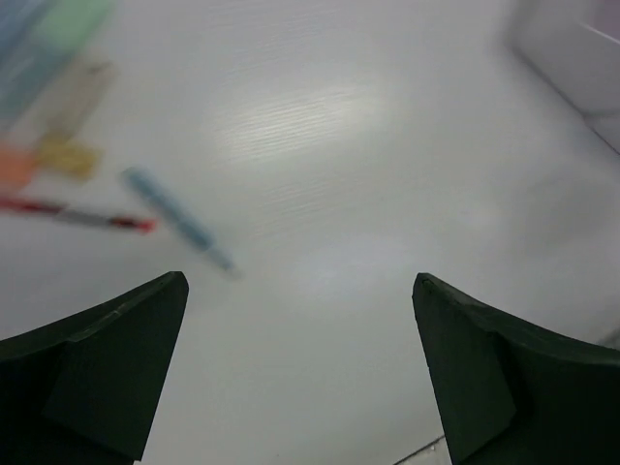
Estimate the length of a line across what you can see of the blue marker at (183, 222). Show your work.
Real size ≈ 11.2 cm
Endpoints: (128, 169), (235, 272)
Apparent size = √((235 − 128)² + (272 − 169)²) = 149 px
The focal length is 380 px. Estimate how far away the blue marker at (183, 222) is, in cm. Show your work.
Depth = focal length × real size ÷ apparent size = 380 × 11.2 ÷ 149 = 28.6 cm
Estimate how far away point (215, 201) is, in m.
0.297
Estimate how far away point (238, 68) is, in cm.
28.3
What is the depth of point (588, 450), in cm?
6.1
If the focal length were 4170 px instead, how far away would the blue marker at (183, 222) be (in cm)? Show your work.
Depth = focal length × real size ÷ apparent size = 4170 × 11.2 ÷ 149 = 313.4 cm
